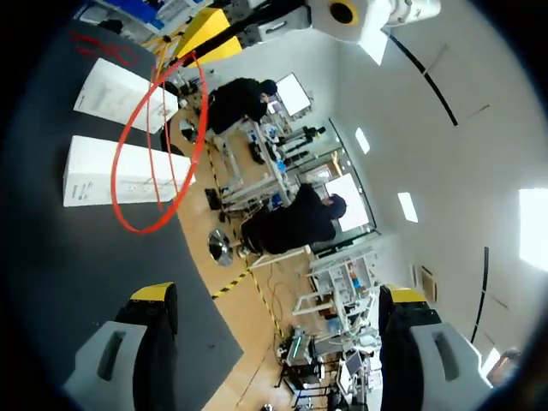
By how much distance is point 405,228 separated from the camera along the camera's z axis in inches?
129.19

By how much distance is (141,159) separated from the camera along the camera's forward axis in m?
0.233

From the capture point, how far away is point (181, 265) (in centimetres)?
36.3

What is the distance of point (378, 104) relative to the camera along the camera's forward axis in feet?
7.930

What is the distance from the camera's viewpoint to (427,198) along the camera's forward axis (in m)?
2.075

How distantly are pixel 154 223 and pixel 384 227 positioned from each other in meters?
5.700

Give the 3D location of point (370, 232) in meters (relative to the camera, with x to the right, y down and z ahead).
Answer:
(2.964, 0.739, 5.280)

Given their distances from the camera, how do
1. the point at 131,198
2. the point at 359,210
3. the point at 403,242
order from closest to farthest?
1. the point at 131,198
2. the point at 359,210
3. the point at 403,242

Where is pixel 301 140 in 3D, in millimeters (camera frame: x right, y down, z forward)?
(610, -1805, 4485)

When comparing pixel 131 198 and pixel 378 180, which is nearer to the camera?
pixel 131 198

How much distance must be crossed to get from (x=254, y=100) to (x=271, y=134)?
1.574ft

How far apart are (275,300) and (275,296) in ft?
0.170

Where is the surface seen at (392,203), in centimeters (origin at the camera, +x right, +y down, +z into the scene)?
(270.2, -14.8, 367.4)

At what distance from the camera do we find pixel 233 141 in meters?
3.048

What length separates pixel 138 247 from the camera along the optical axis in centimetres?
27.1

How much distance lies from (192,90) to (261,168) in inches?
91.64

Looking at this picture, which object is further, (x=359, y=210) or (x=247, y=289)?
(x=359, y=210)

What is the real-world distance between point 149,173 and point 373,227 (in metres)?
6.148

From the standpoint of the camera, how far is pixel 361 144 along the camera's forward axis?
13.693 feet

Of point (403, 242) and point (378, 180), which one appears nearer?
point (403, 242)

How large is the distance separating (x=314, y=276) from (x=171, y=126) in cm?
430.5

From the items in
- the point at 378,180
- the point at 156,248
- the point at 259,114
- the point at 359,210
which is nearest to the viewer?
the point at 156,248

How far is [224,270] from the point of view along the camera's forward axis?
162.0 centimetres
